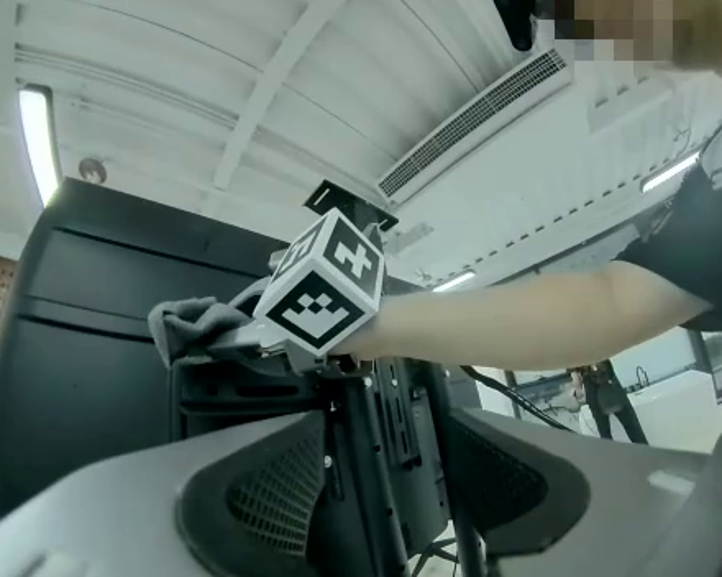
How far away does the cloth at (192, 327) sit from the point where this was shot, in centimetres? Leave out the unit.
21.1
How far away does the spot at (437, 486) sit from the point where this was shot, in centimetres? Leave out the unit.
45.1
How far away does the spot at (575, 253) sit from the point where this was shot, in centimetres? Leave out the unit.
282.4
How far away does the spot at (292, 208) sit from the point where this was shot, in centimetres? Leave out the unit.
208.1
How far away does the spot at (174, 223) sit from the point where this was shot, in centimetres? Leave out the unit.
39.8
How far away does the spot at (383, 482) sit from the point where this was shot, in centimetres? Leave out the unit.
27.9
